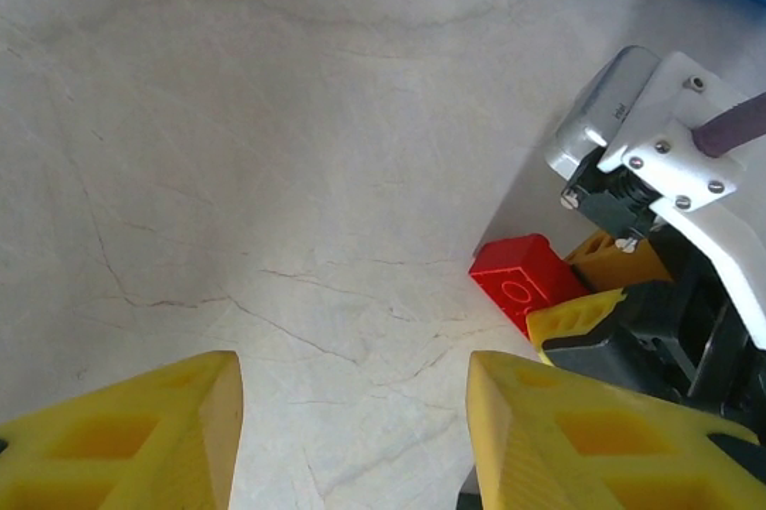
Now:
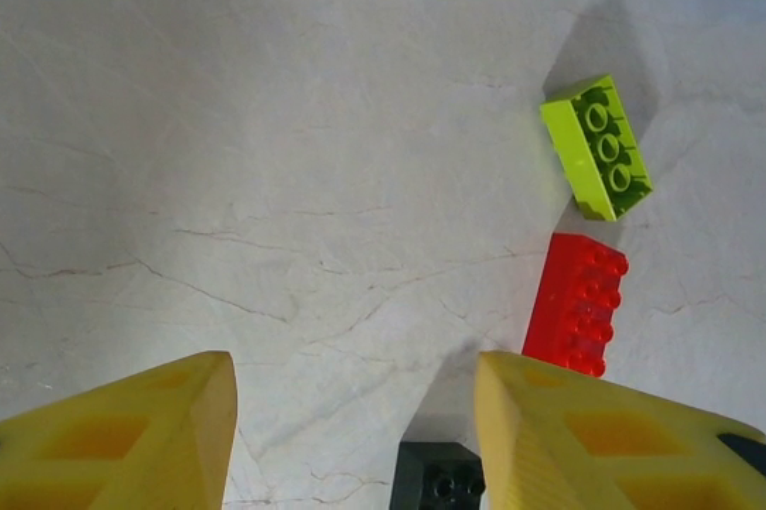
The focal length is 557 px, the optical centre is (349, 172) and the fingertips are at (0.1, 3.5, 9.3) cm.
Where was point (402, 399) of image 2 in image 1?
[461, 448]
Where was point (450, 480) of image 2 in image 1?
out of view
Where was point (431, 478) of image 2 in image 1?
out of view
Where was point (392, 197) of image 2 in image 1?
[458, 250]
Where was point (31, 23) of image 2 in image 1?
[154, 81]
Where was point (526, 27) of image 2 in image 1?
[585, 95]
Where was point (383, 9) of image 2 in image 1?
[454, 76]
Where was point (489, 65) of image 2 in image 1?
[550, 130]
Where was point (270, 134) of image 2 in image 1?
[350, 187]
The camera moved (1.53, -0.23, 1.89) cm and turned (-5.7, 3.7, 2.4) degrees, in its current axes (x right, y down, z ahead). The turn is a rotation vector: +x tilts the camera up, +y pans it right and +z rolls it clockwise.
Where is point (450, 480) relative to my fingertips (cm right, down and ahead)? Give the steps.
In image 1: out of view, so can't triangulate
Depth by eye ≈ 21.7 cm
Right of the camera = (x - centre x) · depth / focal length = (450 - 349) · 21.7 / 557 = 3.9 cm
Down from the camera = (y - centre y) · depth / focal length = (480 - 172) · 21.7 / 557 = 12.0 cm
Offset = (right, down, depth) - fingertips = (3.9, 12.0, 21.7) - (0.1, 3.5, 9.3) = (3.8, 8.5, 12.4) cm
Between the fingers? no
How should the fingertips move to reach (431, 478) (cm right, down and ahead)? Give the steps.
In image 1: out of view, so can't triangulate
Depth by eye ≈ 21.5 cm
Right of the camera = (x - centre x) · depth / focal length = (431 - 349) · 21.5 / 557 = 3.2 cm
Down from the camera = (y - centre y) · depth / focal length = (478 - 172) · 21.5 / 557 = 11.8 cm
Offset = (right, down, depth) - fingertips = (3.2, 11.8, 21.5) - (0.1, 3.5, 9.3) = (3.1, 8.3, 12.2) cm
Between the fingers? no
